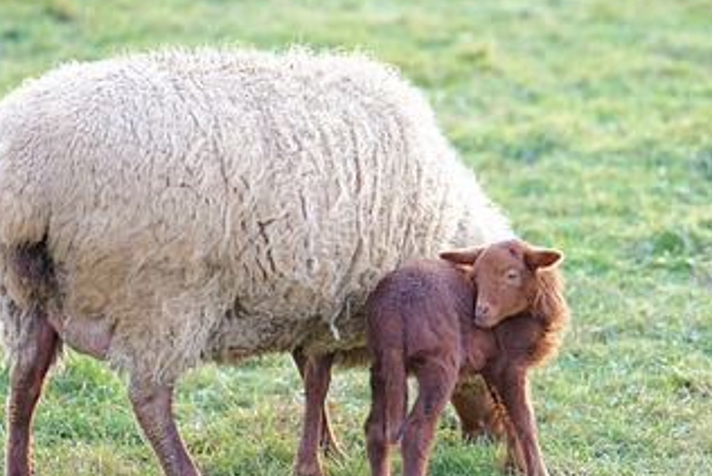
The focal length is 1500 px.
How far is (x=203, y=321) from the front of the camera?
5201mm

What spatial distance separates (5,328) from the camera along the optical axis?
5.34 meters

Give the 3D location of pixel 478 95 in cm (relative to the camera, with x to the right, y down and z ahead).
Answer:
(82, -95, 1009)

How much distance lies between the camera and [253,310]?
5.37m

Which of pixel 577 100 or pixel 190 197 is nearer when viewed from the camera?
pixel 190 197

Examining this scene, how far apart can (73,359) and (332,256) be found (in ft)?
5.15

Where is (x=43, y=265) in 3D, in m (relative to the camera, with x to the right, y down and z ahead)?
(-1.09, 0.10, 5.16)

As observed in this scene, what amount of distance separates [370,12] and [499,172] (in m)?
3.44

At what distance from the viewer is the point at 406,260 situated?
5.66 meters

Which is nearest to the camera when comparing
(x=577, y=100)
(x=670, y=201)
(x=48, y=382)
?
(x=48, y=382)

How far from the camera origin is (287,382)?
6.55 m

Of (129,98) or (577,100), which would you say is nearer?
(129,98)

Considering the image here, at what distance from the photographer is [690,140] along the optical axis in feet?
30.4

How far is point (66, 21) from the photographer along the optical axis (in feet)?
37.7

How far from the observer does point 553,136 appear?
30.5 feet

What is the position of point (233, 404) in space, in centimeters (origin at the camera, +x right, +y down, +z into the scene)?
(-52, 70, 627)

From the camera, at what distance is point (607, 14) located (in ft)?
39.7

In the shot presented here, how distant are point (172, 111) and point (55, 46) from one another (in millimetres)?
5863

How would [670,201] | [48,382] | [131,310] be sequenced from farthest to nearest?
[670,201] > [48,382] > [131,310]

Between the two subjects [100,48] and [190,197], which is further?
[100,48]

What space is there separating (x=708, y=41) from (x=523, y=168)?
10.4ft

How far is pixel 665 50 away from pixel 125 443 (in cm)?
663

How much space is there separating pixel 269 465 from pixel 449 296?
3.15 ft
